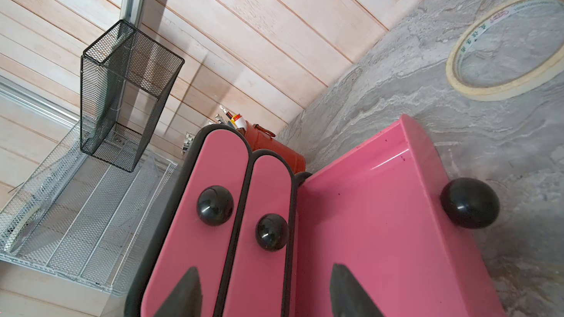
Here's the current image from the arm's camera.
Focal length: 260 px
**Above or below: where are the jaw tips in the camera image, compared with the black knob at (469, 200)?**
Below.

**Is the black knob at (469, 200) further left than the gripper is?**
No.

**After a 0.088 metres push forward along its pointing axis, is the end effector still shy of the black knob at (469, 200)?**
No.

